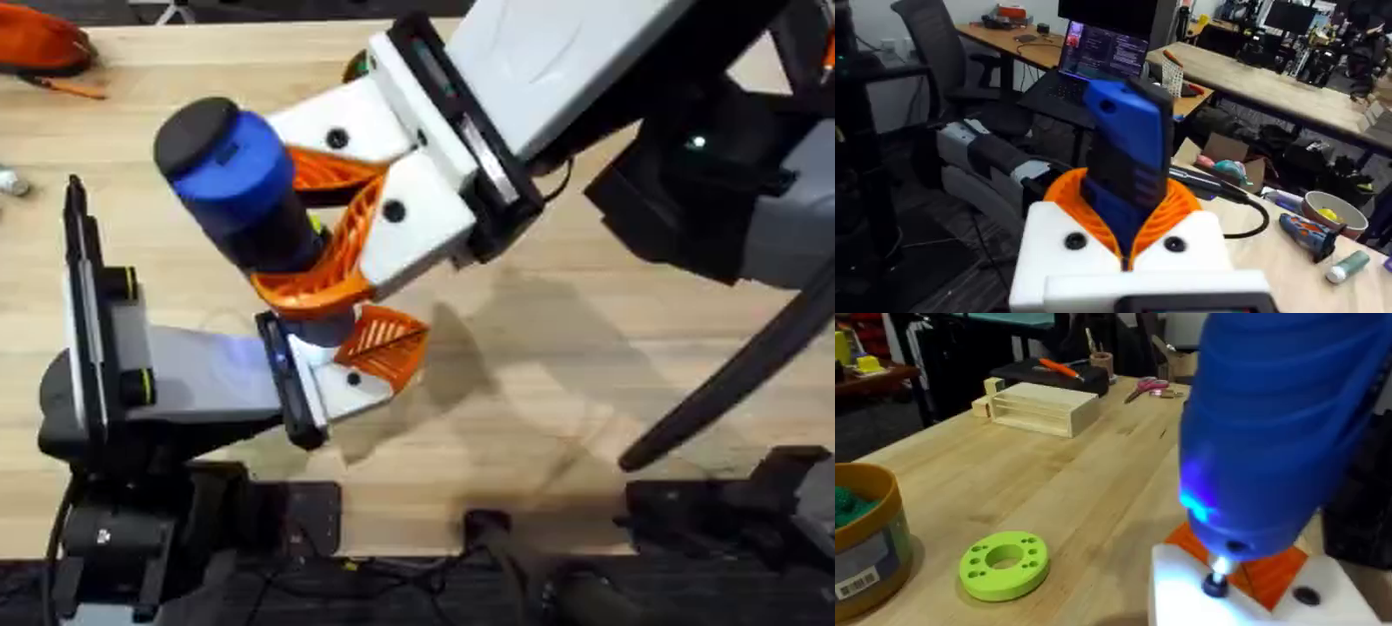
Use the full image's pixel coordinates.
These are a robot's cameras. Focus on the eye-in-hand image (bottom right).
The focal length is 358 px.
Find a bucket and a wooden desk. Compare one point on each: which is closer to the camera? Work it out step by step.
Bucket: at (858, 549), depth: about 29.7 cm
Wooden desk: at (1021, 480), depth: about 53.4 cm
Compare the depths: 29.7 < 53.4
Answer: bucket
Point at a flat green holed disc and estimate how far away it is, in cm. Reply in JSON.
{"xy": [1002, 563], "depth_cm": 38.6}
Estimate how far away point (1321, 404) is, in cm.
7.4
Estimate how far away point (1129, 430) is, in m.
0.705
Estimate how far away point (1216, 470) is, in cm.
8.5
